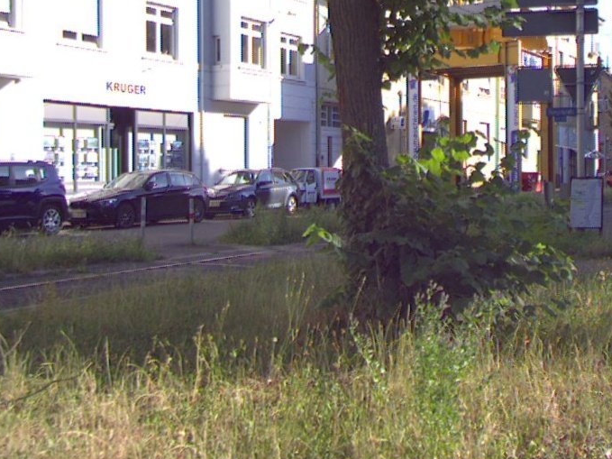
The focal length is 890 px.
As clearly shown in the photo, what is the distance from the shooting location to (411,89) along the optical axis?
38782mm

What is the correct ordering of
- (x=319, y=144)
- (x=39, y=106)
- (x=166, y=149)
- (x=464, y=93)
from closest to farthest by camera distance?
(x=39, y=106), (x=166, y=149), (x=319, y=144), (x=464, y=93)

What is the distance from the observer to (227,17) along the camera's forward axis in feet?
102

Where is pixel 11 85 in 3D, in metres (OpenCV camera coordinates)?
(-8.02, -3.78, 24.18)

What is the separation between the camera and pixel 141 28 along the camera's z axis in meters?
28.4

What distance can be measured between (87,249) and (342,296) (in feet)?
25.3

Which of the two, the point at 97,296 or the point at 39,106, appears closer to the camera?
the point at 97,296

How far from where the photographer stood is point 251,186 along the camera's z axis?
87.4 feet

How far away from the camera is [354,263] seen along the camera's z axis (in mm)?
6860

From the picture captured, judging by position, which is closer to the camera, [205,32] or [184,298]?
[184,298]

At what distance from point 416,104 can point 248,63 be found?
9.84 m

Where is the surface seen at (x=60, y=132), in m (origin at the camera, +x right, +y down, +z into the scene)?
(-7.23, -2.78, 26.36)

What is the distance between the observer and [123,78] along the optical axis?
2782 centimetres

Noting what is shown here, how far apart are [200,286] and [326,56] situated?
9.92ft

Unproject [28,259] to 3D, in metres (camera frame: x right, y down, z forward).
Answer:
(-3.87, 0.39, 12.59)

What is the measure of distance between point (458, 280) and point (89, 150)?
2211 cm

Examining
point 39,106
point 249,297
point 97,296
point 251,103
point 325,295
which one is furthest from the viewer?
point 251,103

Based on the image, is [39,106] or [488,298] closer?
[488,298]

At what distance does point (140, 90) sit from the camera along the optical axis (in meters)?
28.5

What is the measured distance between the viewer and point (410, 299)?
23.5ft

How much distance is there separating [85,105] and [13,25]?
13.6 ft

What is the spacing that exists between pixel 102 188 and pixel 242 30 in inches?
455

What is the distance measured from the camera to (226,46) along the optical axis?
3106 cm
